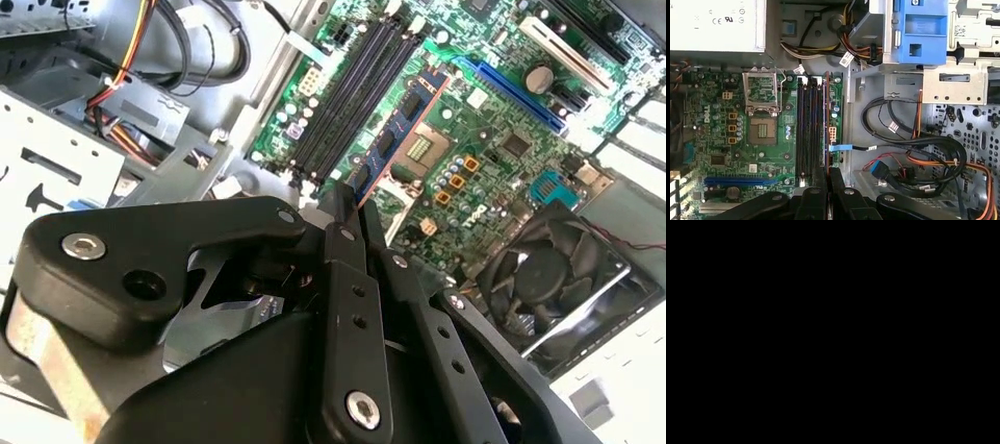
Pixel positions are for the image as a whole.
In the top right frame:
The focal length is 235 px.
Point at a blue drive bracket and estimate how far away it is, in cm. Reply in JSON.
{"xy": [919, 13], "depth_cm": 20.0}
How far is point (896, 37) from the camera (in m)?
0.207
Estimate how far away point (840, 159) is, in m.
0.370
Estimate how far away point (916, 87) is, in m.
0.315
